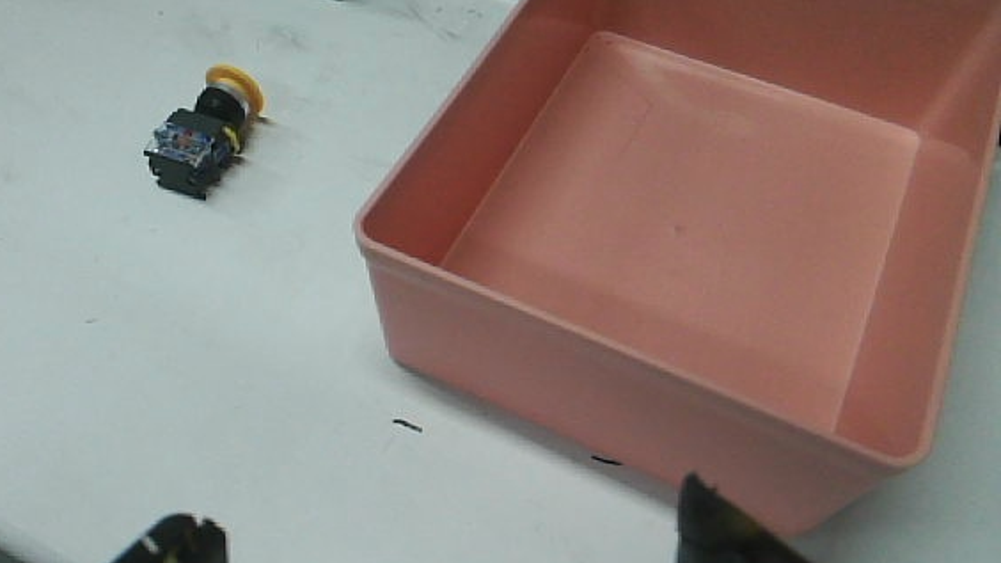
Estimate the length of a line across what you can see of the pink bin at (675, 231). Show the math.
True size: about 23.6 cm
Edges: (426, 128), (965, 278)
Size in the image = sqrt((965 - 426)^2 + (278 - 128)^2) = 559 px
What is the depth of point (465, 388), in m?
0.432
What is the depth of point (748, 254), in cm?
48.9
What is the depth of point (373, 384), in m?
0.444
